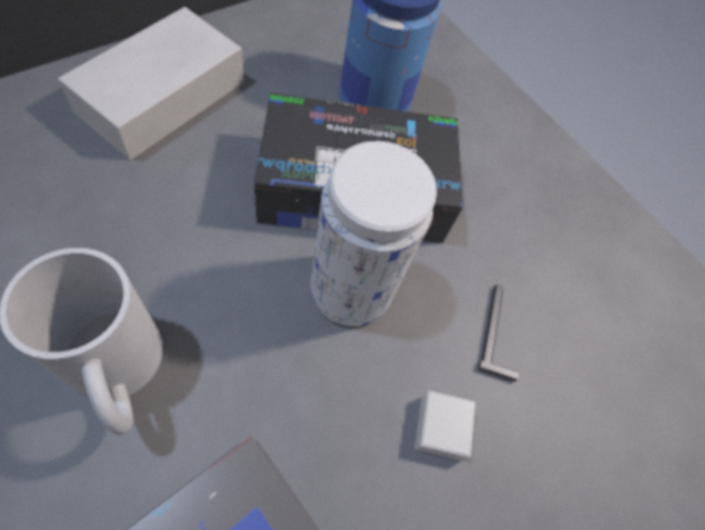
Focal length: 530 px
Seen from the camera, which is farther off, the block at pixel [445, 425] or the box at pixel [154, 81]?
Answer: The box
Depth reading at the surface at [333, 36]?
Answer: Roughly 57.0 centimeters
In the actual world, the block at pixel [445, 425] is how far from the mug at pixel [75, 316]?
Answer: Roughly 27.0 centimeters
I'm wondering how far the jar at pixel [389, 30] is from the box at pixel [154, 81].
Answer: Roughly 20.7 centimeters
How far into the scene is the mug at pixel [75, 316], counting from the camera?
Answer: Roughly 37.6 centimeters
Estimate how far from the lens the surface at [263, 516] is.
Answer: Roughly 34.6 centimeters
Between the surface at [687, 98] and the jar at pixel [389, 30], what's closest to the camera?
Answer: The jar at pixel [389, 30]
